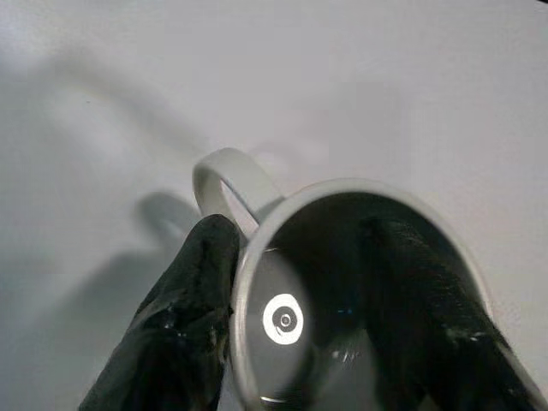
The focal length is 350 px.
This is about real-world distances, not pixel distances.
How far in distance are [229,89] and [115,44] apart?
0.07 meters

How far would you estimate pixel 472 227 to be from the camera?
23.4cm

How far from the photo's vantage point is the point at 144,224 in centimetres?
16.9

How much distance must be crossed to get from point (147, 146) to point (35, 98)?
0.188 feet

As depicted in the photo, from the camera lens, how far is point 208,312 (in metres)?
0.06

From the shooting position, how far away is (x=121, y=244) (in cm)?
16.4

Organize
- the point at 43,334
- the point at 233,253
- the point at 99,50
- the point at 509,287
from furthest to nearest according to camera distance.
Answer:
the point at 509,287, the point at 99,50, the point at 43,334, the point at 233,253

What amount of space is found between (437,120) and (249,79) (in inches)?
5.51

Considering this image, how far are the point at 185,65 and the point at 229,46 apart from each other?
0.103ft

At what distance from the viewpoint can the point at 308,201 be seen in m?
0.10

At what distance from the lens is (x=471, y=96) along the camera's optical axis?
0.880 ft

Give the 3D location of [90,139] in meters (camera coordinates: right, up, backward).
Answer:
(-0.092, 0.031, -0.173)

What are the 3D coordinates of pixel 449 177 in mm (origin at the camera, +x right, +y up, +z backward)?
(121, 17, -240)

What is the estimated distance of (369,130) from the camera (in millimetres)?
230

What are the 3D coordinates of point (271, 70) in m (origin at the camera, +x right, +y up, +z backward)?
(-0.002, 0.082, -0.217)

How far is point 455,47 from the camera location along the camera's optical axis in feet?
0.91

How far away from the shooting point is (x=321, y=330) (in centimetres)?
13.3

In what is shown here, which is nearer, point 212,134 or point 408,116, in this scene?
point 212,134

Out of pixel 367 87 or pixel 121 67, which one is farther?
pixel 367 87

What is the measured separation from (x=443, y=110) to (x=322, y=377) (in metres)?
0.21

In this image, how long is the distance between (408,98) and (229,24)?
0.435ft

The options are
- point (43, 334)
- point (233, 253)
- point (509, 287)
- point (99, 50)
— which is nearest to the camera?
point (233, 253)

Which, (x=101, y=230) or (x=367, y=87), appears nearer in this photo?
(x=101, y=230)
